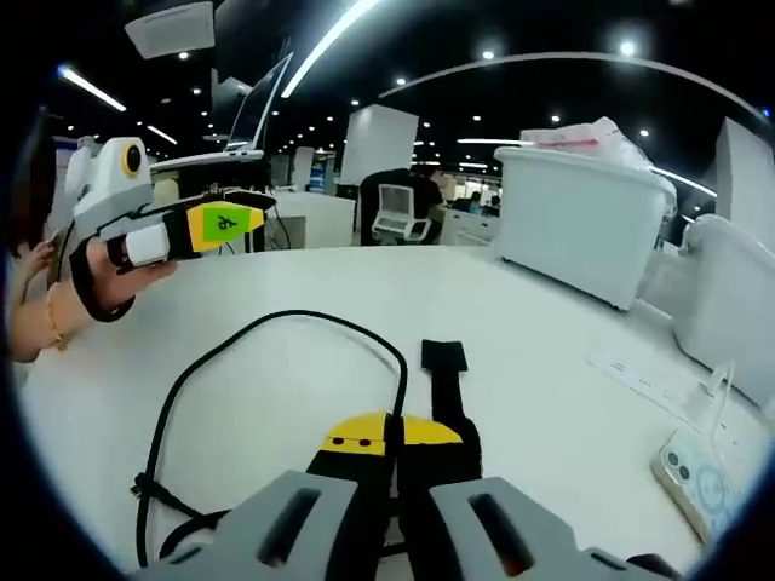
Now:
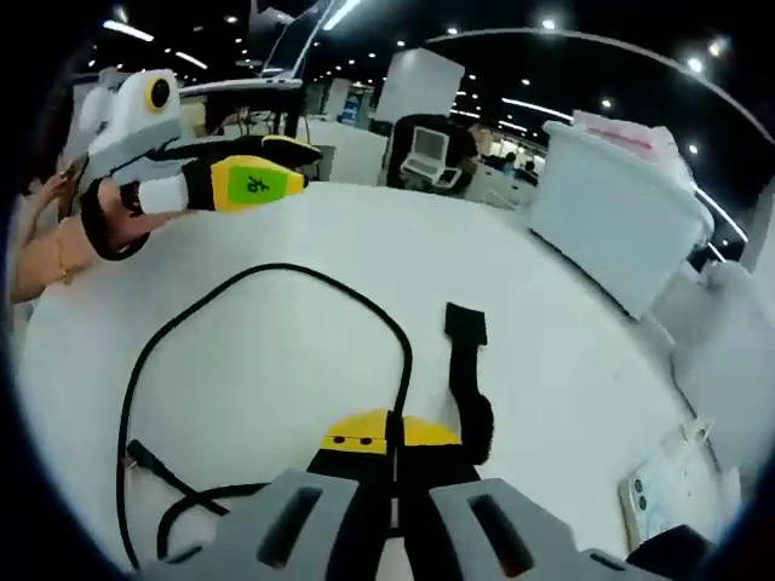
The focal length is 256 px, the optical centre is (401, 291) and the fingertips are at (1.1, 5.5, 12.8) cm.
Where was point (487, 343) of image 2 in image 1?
[467, 369]
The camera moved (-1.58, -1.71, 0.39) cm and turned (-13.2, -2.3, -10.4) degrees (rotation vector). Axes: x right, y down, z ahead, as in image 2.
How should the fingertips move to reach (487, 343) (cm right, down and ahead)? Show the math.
In image 1: (467, 369)
Lens distortion: small
Corrected for the turn = (467, 369) rotated by (13.2, 2.3, 10.4) degrees = (465, 319)
Disparity in y = 319 - 343 = -24 px
Pixels from centre = 319 - 291 = 28 px
Depth = (focal length · move down - pixels from centre · move ahead) / disparity = (256 · (-1.71) - 28 · 0.39) / (-24) = (-437.76 - 10.92) / (-24) = -448.68 / (-24) = 18.7 cm
Right of the camera ≈ 6.6 cm
Down from the camera ≈ 4.0 cm
Offset = (right, down, depth) - fingertips = (6.6, 4.0, 18.7) - (1.1, 5.5, 12.8) = (5.5, -1.5, 5.9) cm
Between the fingers? no
